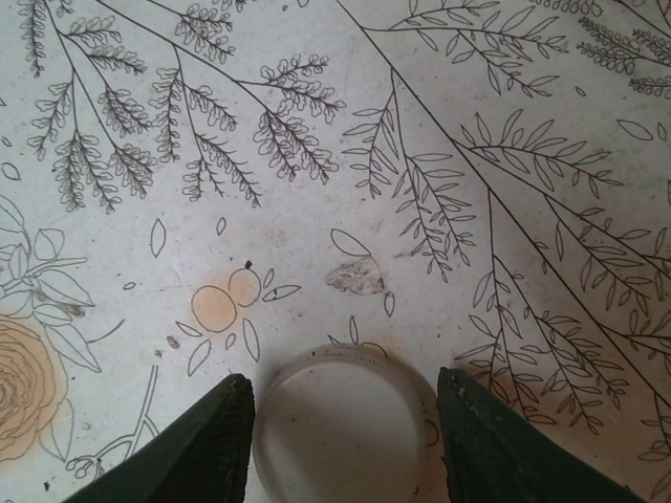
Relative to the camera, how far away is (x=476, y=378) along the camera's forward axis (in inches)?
3.90

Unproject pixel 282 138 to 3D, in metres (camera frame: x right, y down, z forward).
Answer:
(-0.014, -0.030, 0.107)

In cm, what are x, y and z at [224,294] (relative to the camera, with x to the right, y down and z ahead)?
(-2.9, 1.0, 10.5)

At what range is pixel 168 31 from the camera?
11.1cm

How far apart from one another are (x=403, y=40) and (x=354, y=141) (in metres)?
0.030

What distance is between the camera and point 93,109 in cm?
11.1

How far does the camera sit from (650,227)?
9.8 centimetres

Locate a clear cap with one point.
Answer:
(341, 441)

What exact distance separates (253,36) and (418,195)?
6.2 centimetres

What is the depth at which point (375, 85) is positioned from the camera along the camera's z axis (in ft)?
0.347

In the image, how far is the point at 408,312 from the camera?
10.1 cm

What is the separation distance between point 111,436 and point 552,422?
11.0 centimetres

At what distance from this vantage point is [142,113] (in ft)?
0.361

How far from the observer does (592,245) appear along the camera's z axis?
3.90 inches

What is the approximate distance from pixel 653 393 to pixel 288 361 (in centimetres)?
8.8
